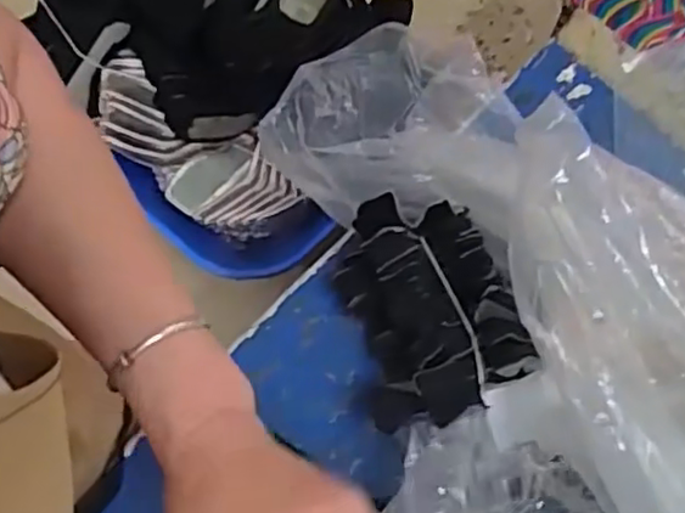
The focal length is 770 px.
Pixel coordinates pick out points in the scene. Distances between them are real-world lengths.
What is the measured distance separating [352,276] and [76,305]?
258mm

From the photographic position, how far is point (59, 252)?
1.109 ft

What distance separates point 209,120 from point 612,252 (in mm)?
812

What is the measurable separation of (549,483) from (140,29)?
0.863 m

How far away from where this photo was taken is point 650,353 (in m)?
0.413

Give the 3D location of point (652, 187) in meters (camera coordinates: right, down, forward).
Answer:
(0.195, -0.043, 0.490)

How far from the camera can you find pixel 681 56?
25.48 inches

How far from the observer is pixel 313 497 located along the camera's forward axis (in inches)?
11.95

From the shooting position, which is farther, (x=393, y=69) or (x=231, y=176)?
(x=231, y=176)

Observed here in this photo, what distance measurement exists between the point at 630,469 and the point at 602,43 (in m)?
0.394

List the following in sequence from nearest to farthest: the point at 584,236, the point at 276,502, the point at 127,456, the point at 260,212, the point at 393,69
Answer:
the point at 276,502 → the point at 584,236 → the point at 127,456 → the point at 393,69 → the point at 260,212

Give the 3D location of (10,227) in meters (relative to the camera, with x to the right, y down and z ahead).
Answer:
(-0.146, -0.013, 0.335)

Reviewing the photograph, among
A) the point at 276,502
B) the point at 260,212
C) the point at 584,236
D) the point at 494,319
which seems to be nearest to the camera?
the point at 276,502

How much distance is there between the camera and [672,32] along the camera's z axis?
673 mm

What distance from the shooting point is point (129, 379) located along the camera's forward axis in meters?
0.338

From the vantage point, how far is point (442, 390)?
524 mm

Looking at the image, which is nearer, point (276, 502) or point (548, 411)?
point (276, 502)

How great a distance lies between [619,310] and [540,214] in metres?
0.066

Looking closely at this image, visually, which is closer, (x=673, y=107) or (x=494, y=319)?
(x=494, y=319)

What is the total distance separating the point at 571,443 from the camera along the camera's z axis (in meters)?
0.570

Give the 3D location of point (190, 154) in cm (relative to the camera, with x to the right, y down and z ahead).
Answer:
(-23.6, -15.8, 119.2)

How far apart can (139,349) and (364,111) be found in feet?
1.110

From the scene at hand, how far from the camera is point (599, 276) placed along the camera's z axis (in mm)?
402
